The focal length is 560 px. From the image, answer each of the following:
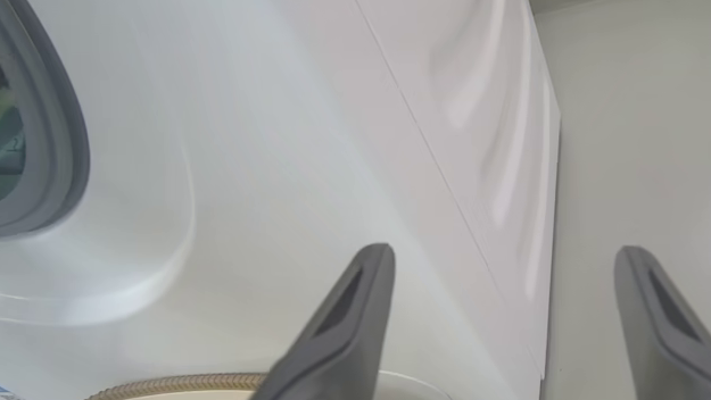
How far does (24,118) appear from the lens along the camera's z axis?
1.145 ft

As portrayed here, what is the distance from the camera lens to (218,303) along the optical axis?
402mm

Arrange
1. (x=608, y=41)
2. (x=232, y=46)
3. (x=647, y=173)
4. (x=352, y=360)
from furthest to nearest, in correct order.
1. (x=608, y=41)
2. (x=647, y=173)
3. (x=232, y=46)
4. (x=352, y=360)

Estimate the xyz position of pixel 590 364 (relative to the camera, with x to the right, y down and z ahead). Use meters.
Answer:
(0.212, 0.151, 0.478)

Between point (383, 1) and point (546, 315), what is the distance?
347 millimetres

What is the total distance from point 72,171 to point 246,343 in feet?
0.528

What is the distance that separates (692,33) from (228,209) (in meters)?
0.772

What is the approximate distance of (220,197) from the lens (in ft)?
1.052

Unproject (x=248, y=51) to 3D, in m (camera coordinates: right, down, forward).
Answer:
(-0.042, -0.061, 0.248)

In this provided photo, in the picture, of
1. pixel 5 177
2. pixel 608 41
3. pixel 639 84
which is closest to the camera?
pixel 5 177

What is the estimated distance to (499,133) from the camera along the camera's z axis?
1.519ft

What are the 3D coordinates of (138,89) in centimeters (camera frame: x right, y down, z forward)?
(-10.3, -5.4, 30.5)

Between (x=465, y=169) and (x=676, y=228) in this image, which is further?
(x=676, y=228)

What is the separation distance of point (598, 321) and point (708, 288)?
108 millimetres

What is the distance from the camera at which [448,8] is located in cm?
39.2

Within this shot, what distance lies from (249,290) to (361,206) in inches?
4.78

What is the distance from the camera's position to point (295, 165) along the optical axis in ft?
0.943

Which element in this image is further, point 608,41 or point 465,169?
point 608,41

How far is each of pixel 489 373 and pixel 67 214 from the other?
0.987 feet

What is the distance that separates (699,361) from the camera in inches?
2.77

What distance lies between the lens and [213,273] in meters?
0.376

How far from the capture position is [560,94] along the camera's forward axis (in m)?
0.811
